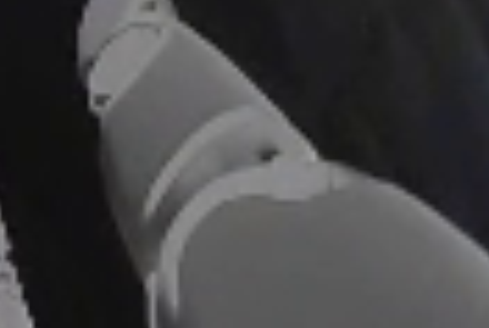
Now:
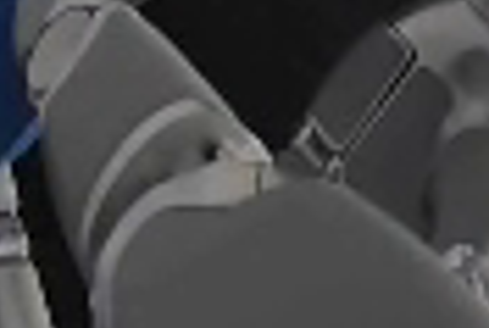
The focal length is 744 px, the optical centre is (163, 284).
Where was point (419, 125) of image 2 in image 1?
out of view
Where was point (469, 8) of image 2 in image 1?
out of view
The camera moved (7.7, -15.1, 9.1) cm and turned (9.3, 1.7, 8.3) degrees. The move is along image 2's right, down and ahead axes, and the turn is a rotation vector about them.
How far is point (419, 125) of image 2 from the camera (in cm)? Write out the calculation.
Match in image 1: out of view, so can't triangulate
Depth ≈ 26.3 cm
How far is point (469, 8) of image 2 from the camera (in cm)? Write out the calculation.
Match in image 1: out of view, so can't triangulate
Depth ≈ 25.4 cm
